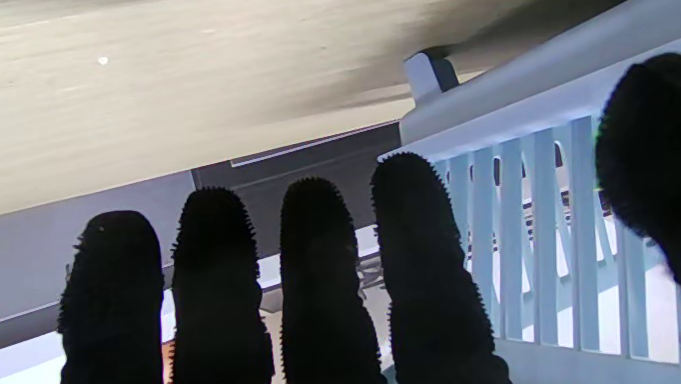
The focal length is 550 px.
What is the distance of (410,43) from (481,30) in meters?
0.05

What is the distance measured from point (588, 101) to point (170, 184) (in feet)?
1.45

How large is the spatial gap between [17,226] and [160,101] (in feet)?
1.13

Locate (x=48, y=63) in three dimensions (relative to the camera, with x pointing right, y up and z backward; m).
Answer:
(-0.105, 0.046, -0.193)

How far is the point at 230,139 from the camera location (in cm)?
42.7

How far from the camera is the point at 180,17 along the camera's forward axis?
0.614 feet

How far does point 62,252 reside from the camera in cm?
53.1

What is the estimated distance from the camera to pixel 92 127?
285 mm

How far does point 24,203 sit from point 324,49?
13.13 inches

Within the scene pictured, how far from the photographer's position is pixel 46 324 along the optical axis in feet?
1.68

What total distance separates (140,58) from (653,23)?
0.610ft

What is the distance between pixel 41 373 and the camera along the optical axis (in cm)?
49.3

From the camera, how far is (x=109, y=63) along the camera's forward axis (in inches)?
8.21

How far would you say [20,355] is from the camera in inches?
19.15

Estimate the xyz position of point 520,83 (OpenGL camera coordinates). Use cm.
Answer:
(7.8, 4.7, -24.3)

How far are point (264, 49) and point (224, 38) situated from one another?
3.0 centimetres

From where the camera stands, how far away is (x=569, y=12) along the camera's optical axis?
33.6 centimetres

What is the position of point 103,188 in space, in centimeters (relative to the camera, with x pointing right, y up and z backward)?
(-22.4, 0.3, -50.4)
